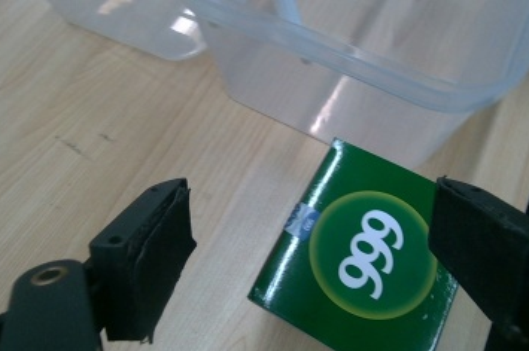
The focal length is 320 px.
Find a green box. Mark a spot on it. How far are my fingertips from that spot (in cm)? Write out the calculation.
Where the fingertips would meet: at (303, 200), depth ≈ 11.4 cm
Green box: at (353, 280), depth ≈ 13.5 cm
Forward = object depth - fingertip depth = 13.5 - 11.4 = 2.1 cm
Right of the fingertips ≈ 2.3 cm
Down from the fingertips ≈ 3.5 cm
Total distance = √(forward² + right² + down²) = √(2.1² + 2.3² + 3.5²) = 4.7 cm
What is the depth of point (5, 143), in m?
0.257
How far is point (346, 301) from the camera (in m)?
0.133
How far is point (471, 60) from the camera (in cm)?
26.9
